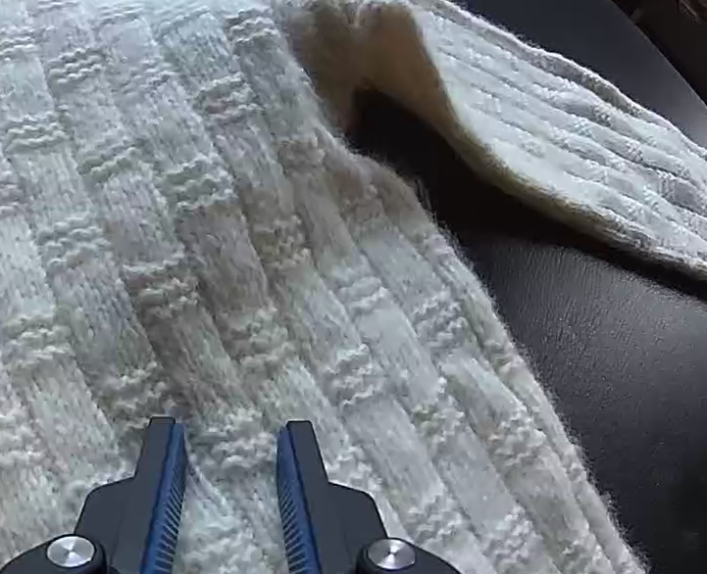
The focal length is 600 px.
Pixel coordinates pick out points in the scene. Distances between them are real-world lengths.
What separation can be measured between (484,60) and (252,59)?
143 mm

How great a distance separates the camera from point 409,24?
165 millimetres

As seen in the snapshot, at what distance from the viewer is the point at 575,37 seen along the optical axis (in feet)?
1.168

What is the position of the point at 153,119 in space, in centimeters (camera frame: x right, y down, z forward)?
(-5.0, -4.3, 14.4)

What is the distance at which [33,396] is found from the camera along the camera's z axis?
0.108 m

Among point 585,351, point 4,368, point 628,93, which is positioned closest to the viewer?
point 4,368

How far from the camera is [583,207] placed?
22.2cm

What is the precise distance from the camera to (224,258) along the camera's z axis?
137 mm

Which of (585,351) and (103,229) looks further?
(585,351)

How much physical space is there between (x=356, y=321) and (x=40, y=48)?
120mm

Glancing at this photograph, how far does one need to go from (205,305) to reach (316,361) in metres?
0.029

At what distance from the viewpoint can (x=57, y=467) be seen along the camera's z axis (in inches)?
4.10

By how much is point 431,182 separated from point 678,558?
157mm

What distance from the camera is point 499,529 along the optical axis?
0.136 meters

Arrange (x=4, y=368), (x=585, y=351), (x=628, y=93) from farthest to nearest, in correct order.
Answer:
(x=628, y=93) > (x=585, y=351) > (x=4, y=368)

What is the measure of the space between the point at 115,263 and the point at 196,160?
1.29 inches

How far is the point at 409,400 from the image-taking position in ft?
0.473

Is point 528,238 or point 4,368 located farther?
point 528,238

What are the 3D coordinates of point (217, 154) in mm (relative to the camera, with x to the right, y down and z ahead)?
(-33, -33, 143)

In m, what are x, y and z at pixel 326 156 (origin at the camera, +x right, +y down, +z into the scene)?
(-0.007, -0.034, 0.156)

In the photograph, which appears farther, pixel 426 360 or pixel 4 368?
pixel 426 360

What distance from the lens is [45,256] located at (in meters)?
0.123

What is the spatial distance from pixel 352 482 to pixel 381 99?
0.124m
